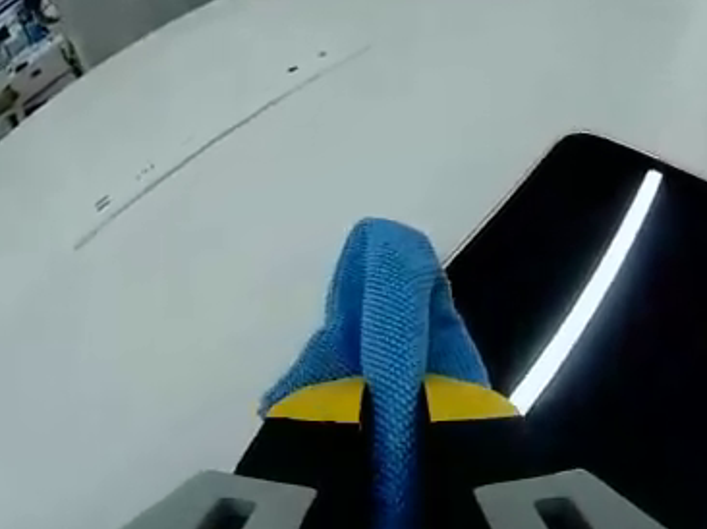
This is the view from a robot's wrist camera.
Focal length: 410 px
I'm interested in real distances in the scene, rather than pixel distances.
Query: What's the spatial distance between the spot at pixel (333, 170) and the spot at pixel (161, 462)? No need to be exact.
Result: ~7 in
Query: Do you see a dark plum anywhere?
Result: no
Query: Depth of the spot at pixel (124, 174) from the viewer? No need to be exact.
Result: ~11 in
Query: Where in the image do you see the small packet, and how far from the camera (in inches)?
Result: no small packet in this image
